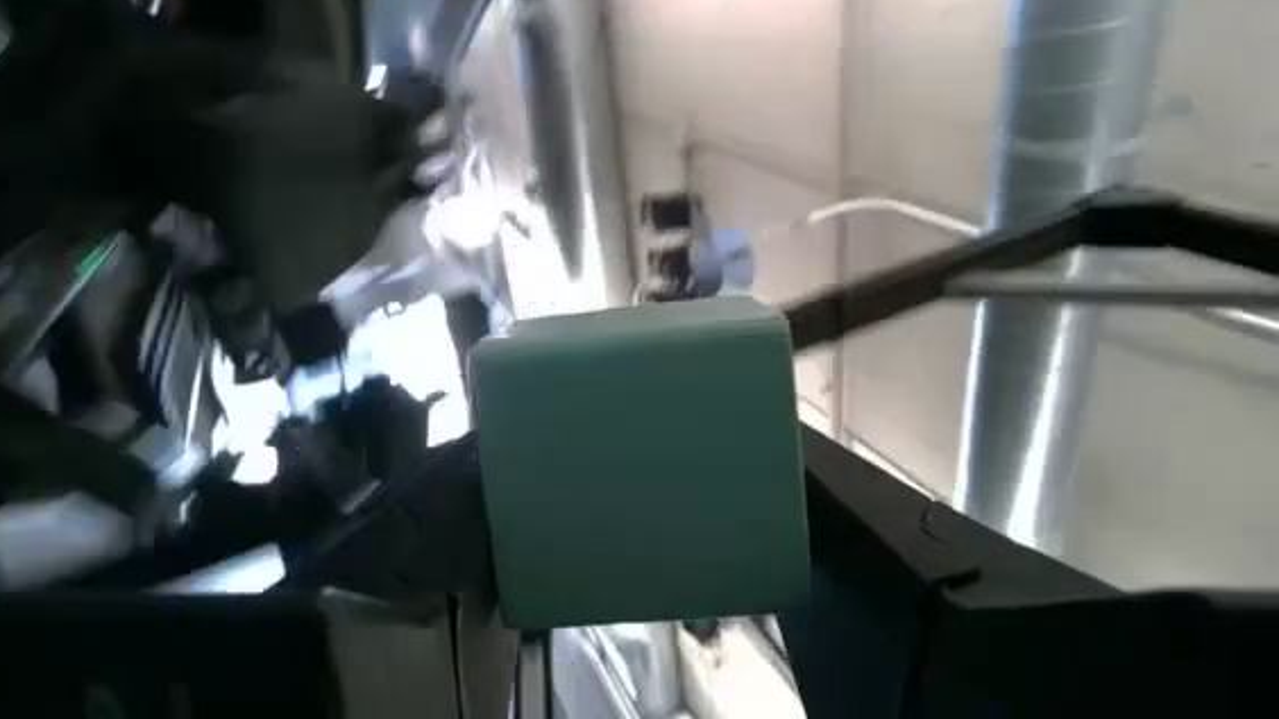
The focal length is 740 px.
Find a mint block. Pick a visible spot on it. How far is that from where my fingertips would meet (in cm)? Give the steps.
Where the fingertips would meet: pixel (627, 446), depth: about 11.0 cm
Mint block: pixel (638, 459), depth: about 7.6 cm
Forward = object depth - fingertip depth = 7.6 - 11.0 = -3.4 cm
Right of the fingertips: about -0.2 cm
Down from the fingertips: about -0.5 cm
Straight-line distance = sqrt(forward^2 + right^2 + down^2) = sqrt((-3.4)^2 + (-0.2)^2 + (-0.5)^2) = 3.4 cm
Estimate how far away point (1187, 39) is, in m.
1.369
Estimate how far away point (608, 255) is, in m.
3.958
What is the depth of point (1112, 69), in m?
1.276
